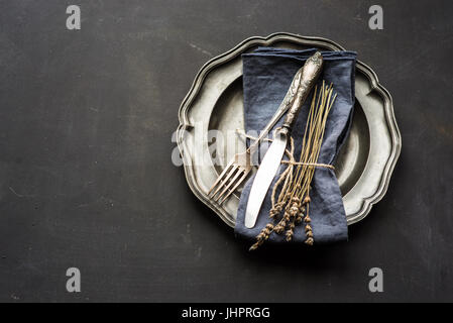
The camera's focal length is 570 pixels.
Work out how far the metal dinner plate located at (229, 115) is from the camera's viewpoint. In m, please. roughly 0.700 m
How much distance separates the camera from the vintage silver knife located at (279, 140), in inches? roughly 26.2 in
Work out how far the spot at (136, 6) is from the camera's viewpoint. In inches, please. roughly 29.4 in
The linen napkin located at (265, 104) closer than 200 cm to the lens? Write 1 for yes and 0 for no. 1
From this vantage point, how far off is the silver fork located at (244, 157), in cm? roughly 67.4 cm
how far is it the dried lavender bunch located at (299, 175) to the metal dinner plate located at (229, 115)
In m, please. roughly 0.116 m
